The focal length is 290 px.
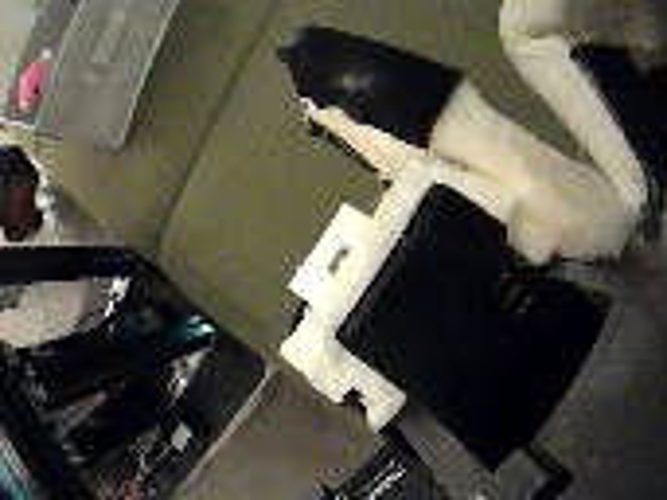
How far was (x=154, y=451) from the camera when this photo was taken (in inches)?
20.82

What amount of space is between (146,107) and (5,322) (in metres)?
2.471

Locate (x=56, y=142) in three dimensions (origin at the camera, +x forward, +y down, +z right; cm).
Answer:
(48.1, -28.8, -64.1)

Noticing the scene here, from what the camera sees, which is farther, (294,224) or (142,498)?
(142,498)

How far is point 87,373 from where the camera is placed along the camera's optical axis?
22.2 centimetres

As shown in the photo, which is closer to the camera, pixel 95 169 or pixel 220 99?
pixel 220 99

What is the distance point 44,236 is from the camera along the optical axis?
3.732ft

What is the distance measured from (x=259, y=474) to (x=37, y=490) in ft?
3.138

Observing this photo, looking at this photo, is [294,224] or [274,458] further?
[274,458]

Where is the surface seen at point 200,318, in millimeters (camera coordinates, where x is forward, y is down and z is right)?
(474, 122, -231)

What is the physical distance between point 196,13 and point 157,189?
0.323 m

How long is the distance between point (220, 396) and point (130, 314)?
290 mm

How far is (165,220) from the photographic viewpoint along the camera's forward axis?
40.6 centimetres

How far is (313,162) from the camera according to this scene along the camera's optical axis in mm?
350

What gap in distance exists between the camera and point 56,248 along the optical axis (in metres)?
0.354

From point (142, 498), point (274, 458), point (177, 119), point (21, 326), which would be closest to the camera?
point (177, 119)

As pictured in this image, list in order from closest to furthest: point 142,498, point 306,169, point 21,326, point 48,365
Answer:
point 48,365, point 306,169, point 142,498, point 21,326

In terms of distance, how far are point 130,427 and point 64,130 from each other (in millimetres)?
541

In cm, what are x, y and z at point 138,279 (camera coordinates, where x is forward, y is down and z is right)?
(54.2, 6.0, -41.9)

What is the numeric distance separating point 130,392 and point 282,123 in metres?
0.636

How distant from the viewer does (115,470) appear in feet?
1.484

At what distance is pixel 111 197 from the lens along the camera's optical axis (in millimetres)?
431

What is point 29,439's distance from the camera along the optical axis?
14.2 centimetres
